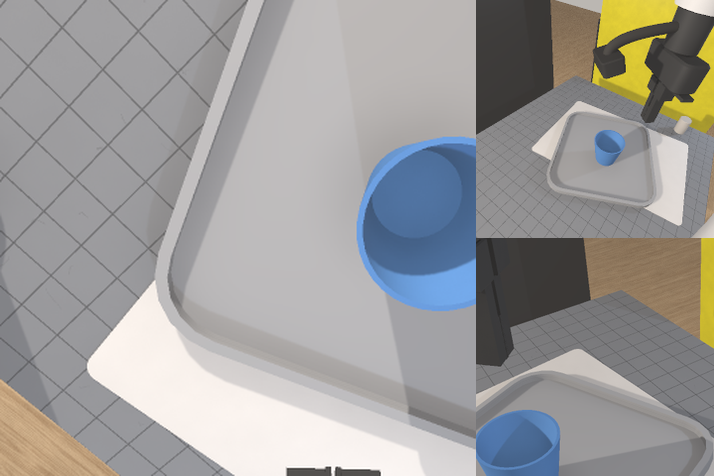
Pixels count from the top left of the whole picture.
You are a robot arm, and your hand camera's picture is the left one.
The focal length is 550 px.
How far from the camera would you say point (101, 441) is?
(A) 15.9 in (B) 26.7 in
A
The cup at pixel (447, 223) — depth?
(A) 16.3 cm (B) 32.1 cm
B
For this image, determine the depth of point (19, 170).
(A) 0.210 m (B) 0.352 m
B
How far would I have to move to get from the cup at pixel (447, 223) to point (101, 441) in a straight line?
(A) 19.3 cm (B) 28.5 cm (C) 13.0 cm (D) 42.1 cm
B
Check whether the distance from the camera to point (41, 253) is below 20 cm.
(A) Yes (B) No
B
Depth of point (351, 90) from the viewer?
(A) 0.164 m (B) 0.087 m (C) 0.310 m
C
